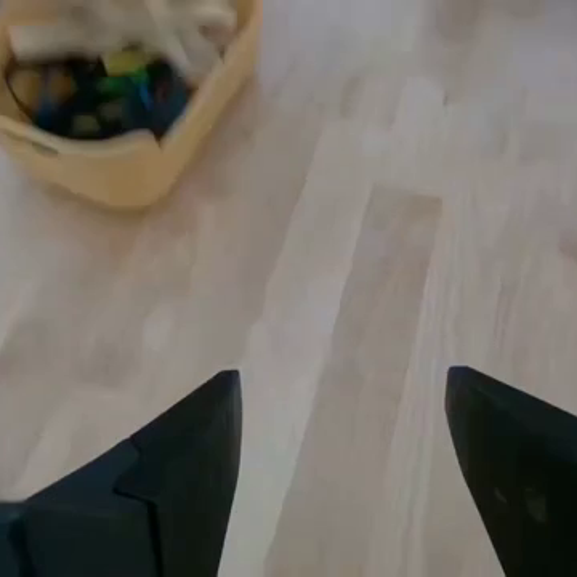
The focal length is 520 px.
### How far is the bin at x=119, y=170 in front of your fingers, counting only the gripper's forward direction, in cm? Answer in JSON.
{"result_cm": 20.4}

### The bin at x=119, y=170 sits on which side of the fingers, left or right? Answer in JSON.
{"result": "left"}

